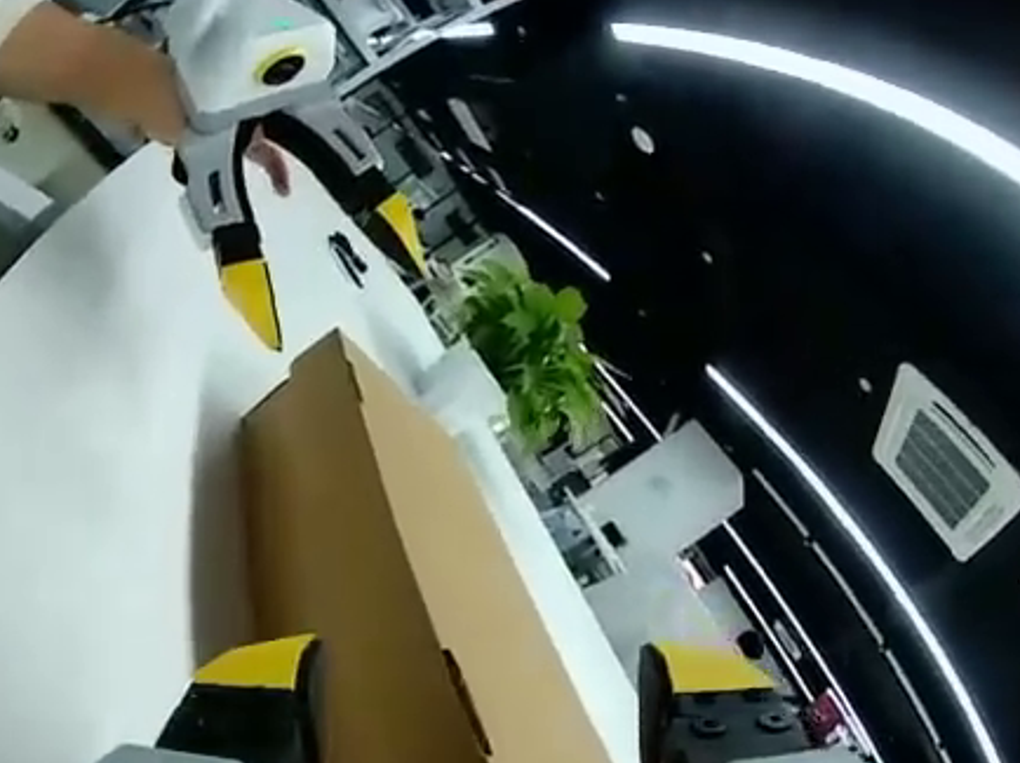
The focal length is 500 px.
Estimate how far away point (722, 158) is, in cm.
230.8
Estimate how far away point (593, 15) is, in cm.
225.4
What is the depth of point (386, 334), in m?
0.931
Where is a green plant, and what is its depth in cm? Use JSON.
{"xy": [522, 322], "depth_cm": 80.1}
